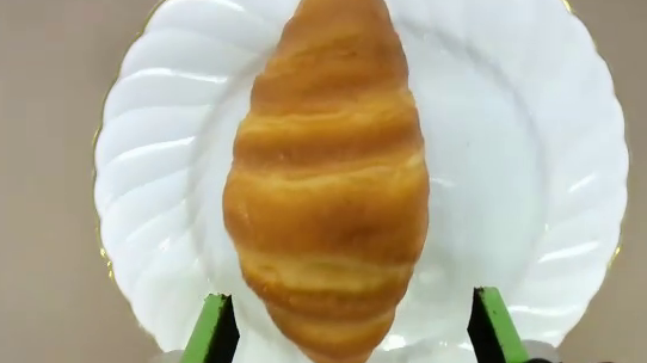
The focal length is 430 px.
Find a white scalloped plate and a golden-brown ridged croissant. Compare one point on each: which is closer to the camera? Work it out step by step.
White scalloped plate: at (523, 128), depth ~ 15.3 cm
Golden-brown ridged croissant: at (330, 164), depth ~ 12.5 cm
Compare the depths: 12.5 < 15.3
Answer: golden-brown ridged croissant
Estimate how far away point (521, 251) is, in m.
0.168
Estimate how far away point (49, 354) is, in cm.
20.0
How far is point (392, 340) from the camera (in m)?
0.179
